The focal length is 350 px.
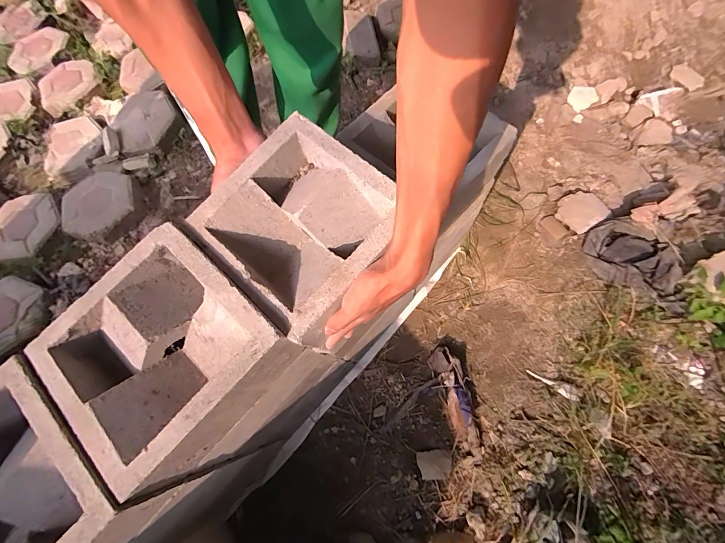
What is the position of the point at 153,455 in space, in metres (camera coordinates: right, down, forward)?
(-0.190, 0.168, 0.322)

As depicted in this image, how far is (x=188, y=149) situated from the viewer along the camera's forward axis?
1.045m

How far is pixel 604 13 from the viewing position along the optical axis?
50.03 inches

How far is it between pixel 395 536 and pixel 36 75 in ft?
5.595

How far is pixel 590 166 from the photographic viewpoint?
98.7 cm

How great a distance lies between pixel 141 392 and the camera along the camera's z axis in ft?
1.214

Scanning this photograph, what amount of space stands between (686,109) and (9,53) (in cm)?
224.7

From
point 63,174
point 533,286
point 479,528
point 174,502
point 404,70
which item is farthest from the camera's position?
point 63,174

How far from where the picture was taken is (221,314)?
0.365 meters

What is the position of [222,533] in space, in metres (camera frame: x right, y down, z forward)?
(-0.271, 0.509, 0.687)

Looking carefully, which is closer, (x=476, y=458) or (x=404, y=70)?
(x=404, y=70)

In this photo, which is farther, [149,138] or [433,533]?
[149,138]

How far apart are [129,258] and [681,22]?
70.12 inches

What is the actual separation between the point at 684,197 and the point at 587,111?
0.416m

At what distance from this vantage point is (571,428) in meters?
0.723

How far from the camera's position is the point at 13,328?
2.741 ft

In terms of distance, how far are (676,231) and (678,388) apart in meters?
0.374

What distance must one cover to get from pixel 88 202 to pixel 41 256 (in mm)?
182

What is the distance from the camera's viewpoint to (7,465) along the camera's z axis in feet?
1.141

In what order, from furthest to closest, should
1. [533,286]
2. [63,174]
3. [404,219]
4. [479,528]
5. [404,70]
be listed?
[63,174]
[533,286]
[479,528]
[404,219]
[404,70]

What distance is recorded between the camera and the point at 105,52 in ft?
3.825

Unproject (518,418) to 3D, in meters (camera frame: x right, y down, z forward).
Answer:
(0.332, 0.313, 0.754)

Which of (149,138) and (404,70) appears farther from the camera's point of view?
(149,138)
